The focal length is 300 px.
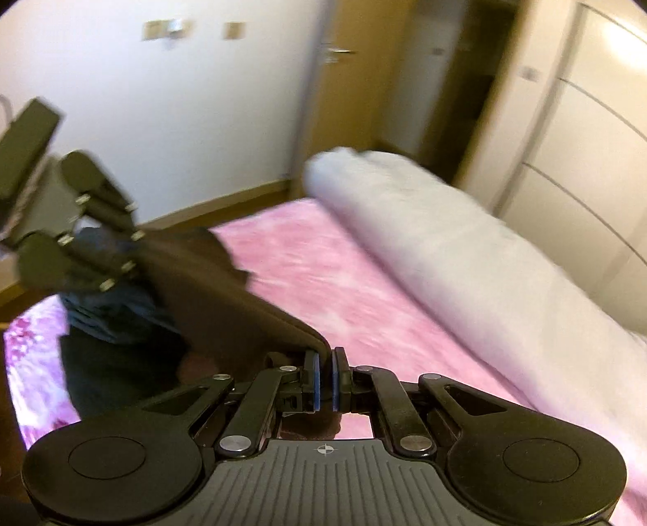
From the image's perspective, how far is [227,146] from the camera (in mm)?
1516

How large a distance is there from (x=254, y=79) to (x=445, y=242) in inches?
50.13

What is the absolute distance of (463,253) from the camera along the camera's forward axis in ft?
2.184

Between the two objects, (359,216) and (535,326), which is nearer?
(535,326)

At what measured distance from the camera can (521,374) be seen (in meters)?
0.500

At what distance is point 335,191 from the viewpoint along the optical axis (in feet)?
2.779

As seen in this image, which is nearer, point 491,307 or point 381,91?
point 491,307

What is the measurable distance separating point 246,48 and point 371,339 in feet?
4.625

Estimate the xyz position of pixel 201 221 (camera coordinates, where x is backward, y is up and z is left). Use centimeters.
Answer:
(-162.8, 23.9, 67.7)

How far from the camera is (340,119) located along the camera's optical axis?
1.758 m

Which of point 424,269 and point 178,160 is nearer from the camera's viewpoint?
point 424,269

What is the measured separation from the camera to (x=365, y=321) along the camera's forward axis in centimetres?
59.7

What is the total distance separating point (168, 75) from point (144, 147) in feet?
1.137

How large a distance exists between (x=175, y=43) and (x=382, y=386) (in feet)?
4.726

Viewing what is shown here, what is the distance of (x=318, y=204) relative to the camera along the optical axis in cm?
90.0

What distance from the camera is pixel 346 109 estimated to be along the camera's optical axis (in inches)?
68.12

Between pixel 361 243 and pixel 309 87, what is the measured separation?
1314 millimetres

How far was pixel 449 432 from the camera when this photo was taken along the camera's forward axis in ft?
0.205

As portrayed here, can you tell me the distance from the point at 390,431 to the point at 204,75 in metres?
1.516

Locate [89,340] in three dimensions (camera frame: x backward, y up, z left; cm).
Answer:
(-35.3, -10.9, 34.5)

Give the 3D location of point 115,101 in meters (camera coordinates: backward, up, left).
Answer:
(-0.928, 0.676, 0.833)

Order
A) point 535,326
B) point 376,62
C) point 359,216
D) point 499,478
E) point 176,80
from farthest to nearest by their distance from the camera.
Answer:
1. point 376,62
2. point 176,80
3. point 359,216
4. point 535,326
5. point 499,478

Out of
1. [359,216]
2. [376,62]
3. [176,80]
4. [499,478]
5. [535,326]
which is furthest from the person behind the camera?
[376,62]
